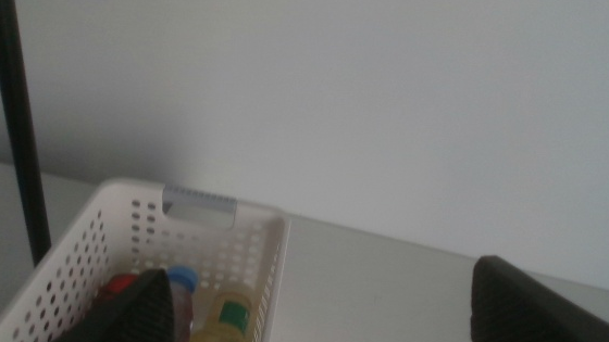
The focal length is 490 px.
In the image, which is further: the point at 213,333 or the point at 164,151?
the point at 164,151

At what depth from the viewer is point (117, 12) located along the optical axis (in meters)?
0.57

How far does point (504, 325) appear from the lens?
0.330ft

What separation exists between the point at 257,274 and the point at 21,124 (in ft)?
0.87

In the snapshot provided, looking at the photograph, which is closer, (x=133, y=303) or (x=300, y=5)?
(x=133, y=303)

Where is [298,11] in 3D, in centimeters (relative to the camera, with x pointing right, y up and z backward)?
(-0.6, 17.2, -53.2)

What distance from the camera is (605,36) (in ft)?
1.61

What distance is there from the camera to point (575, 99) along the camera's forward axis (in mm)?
534

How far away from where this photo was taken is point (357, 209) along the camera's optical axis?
683mm

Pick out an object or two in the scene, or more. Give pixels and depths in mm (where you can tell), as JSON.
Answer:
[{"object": "tea bottle", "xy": [224, 329], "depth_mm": 461}, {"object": "red soda can", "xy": [119, 287]}]

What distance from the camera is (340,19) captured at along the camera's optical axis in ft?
1.74

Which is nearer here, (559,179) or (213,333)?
(213,333)

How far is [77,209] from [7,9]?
36.6cm

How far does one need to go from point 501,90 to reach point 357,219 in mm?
263

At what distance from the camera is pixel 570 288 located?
26.62 inches

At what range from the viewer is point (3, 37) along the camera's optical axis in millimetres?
350

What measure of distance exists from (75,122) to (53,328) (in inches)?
13.78

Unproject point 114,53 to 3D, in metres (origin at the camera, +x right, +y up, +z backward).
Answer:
(-0.231, 0.143, -0.608)
